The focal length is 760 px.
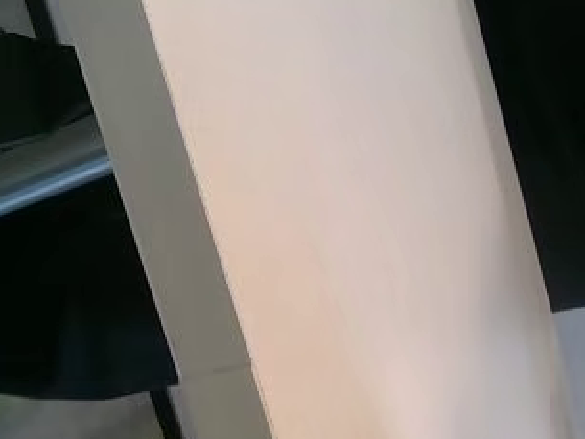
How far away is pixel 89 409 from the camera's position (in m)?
1.28

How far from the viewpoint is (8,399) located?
1.12 meters

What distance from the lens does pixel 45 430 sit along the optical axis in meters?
1.17

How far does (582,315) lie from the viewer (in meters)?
1.21

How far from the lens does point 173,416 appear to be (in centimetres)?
145.8

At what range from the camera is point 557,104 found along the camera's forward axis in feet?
1.74
